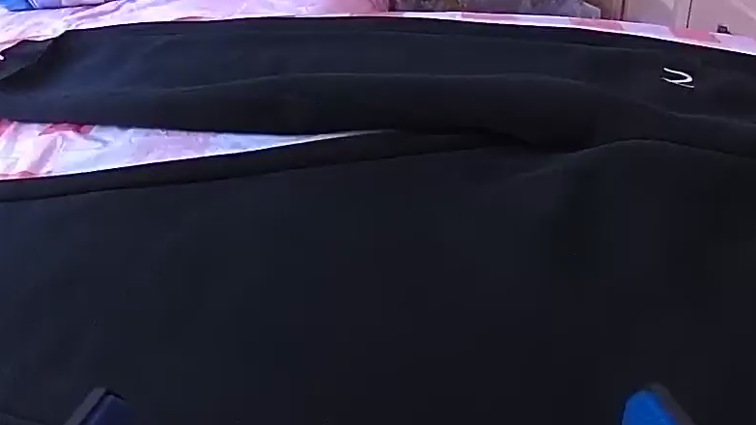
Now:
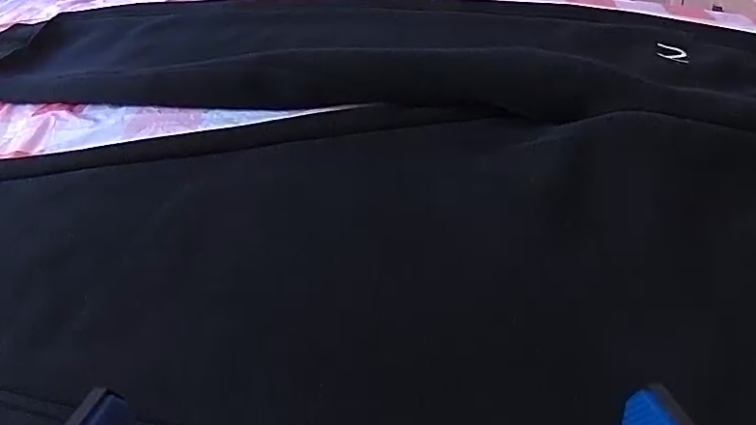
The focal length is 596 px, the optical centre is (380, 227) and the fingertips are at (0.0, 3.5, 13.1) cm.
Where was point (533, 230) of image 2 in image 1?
[538, 261]
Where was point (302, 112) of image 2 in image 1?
[310, 138]
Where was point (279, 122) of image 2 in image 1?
[287, 147]
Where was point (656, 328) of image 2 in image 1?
[657, 358]
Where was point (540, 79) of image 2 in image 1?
[543, 109]
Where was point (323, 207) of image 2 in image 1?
[330, 236]
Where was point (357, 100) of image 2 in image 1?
[365, 127]
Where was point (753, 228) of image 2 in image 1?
[755, 258]
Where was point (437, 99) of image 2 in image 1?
[442, 128]
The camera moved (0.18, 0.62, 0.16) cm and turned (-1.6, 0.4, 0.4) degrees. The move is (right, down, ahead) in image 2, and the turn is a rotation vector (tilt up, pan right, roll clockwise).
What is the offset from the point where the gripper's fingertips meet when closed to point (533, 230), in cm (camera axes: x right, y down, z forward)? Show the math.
Same point in image 1: (538, 261)
Lens distortion: too large to triangulate
Depth by eye: about 26.7 cm
Right of the camera = (x - centre x) * depth / focal length = (533 - 380) * 26.7 / 596 = 6.9 cm
Down from the camera = (y - centre y) * depth / focal length = (230 - 227) * 26.7 / 596 = 0.1 cm
From the fingertips = (right, down, depth) - fingertips = (6.9, 0.1, 26.7) - (0.0, 3.5, 13.1) = (6.9, -3.4, 13.6) cm
Between the fingers? no
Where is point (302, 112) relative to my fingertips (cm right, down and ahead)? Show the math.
Same point in image 1: (310, 138)
Lens distortion: small
With the camera's turn undone = (310, 138) rotated by (1.6, -0.4, -0.4) degrees = (305, 121)
Parallax in y = 121 - 112 = 9 px, too small to triangulate
Depth by eye: about 37.2 cm
Right of the camera: about -5.0 cm
Down from the camera: about -7.3 cm
From the fingertips = (right, down, depth) - fingertips = (-5.0, -7.3, 37.2) - (0.0, 3.5, 13.1) = (-5.0, -10.8, 24.1) cm
Between the fingers? no
